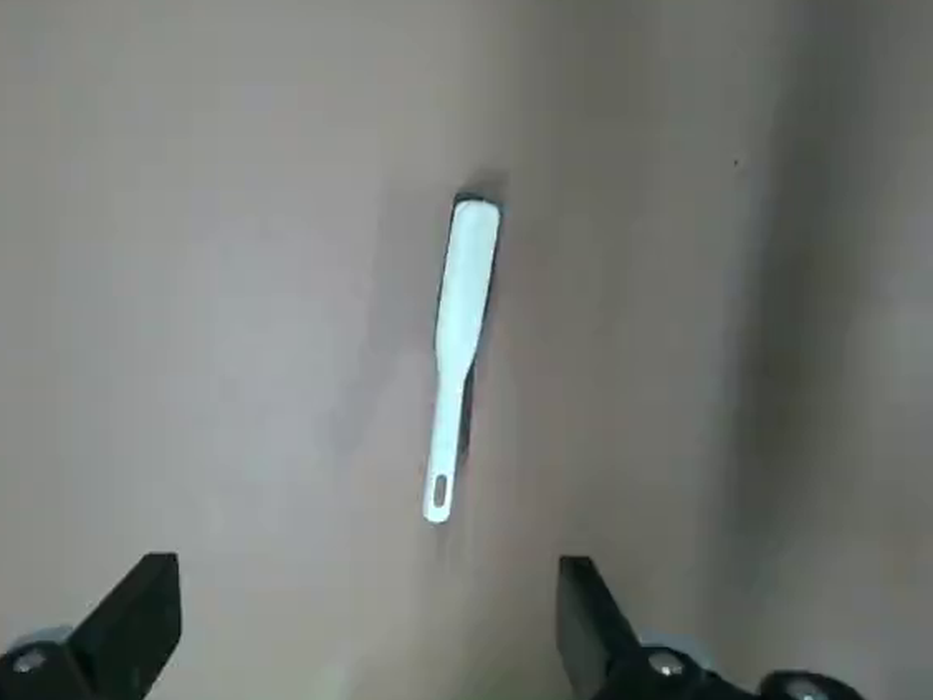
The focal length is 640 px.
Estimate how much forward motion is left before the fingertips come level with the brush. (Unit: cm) 40.1 cm
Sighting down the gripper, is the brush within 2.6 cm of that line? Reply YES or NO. NO
